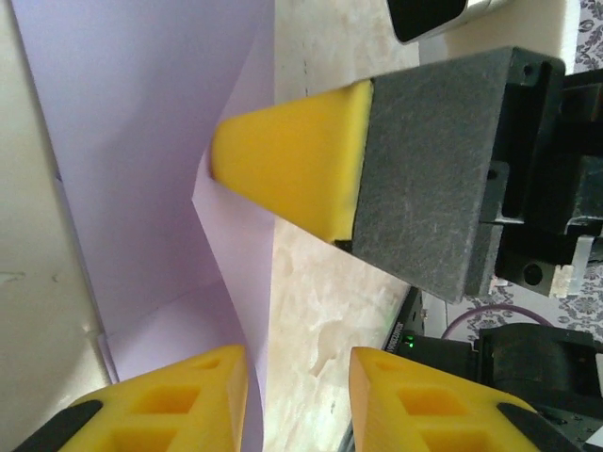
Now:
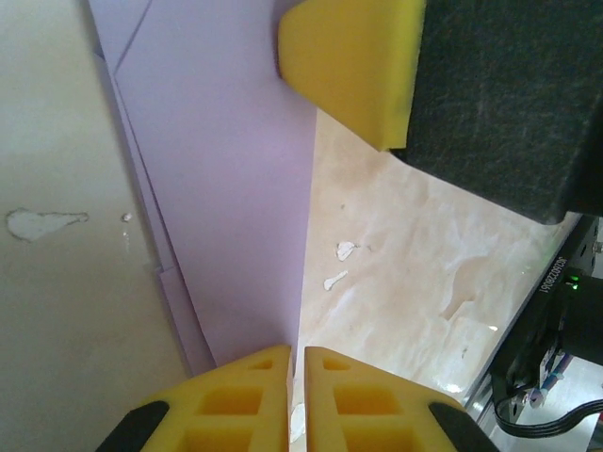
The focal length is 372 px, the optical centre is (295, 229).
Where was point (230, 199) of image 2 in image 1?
[140, 265]
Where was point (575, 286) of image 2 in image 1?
[411, 344]
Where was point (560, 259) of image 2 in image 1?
[398, 323]
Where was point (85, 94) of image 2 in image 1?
[36, 180]
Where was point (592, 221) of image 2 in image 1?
[417, 293]
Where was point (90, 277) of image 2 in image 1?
[19, 329]
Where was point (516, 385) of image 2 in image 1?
hidden
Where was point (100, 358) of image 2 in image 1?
[15, 408]
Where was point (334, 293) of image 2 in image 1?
hidden
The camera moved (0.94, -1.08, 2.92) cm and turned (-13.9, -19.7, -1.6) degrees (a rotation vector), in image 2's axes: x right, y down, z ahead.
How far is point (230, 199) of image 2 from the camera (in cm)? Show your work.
Same point in image 1: (140, 265)
Lens distortion: small
Without the rotation = (140, 265) rotated by (13.9, 19.7, 1.6) degrees = (276, 172)
Parallax in x = 276 - 230 = 46 px
Pixels from centre = 276 - 295 = -19 px
Depth = (focal length * move right - pixels from centre * move ahead) / parallax = (372 * 0.94 - (-19) * 2.92) / 46 = (349.68 - (-55.48)) / 46 = 405.16 / 46 = 8.8 cm
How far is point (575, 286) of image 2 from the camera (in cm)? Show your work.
Same point in image 1: (411, 344)
Lens distortion: small
Without the rotation = (411, 344) rotated by (13.9, 19.7, 1.6) degrees = (562, 267)
Parallax in y = 267 - 286 = -19 px
Pixels from centre = 267 - 229 = 38 px
Depth = (focal length * move down - pixels from centre * move ahead) / parallax = (372 * (-1.08) - 38 * 2.92) / (-19) = (-401.76 - 110.96) / (-19) = -512.72 / (-19) = 27.0 cm
